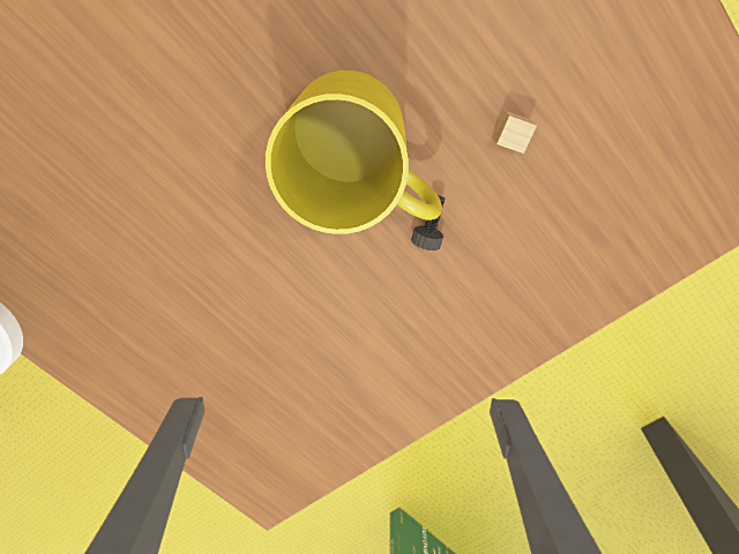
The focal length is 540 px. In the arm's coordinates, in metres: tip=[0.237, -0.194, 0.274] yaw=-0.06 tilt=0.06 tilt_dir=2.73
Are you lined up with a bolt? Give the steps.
Bolt: at (428, 233)
Going straight down, the gripper lands at: (374, 124)
Error right in the image ≈ 0.045 m
Error up in the image ≈ -0.079 m
Image right, in the arm's axes = (cos(yaw), sin(yaw)) = (cos(-0.06), sin(-0.06)) = (0.998, -0.060)
Image up, in the arm's axes = (-sin(yaw), cos(yaw)) = (0.060, 0.998)
Move = error right * image right + error up * image up = 0.045 * (0.998, -0.060) + (-0.079) * (0.060, 0.998) = (0.040, -0.082) m
New position = tip + move = (0.237, -0.194) + (0.040, -0.082) = (0.277, -0.276) m
Length of the move = sqrt(0.040^2 + (-0.082)^2) = 0.091 m
Lined up (within 0.02 m)? 0.091 >= 0.02, so no
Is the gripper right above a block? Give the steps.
Block: at (514, 132)
Going straight down, the gripper lands at: (374, 124)
Error right in the image ≈ 0.097 m
Error up in the image ≈ 0.001 m
Image right, in the arm's axes = (cos(yaw), sin(yaw)) = (cos(-0.06), sin(-0.06)) = (0.998, -0.060)
Image up, in the arm's axes = (-sin(yaw), cos(yaw)) = (0.060, 0.998)
Move = error right * image right + error up * image up = 0.097 * (0.998, -0.060) + 0.001 * (0.060, 0.998) = (0.097, -0.005) m
New position = tip + move = (0.237, -0.194) + (0.097, -0.005) = (0.334, -0.199) m
Length of the move = sqrt(0.097^2 + (-0.005)^2) = 0.097 m
Lined up (within 0.02 m)? 0.097 >= 0.02, so no
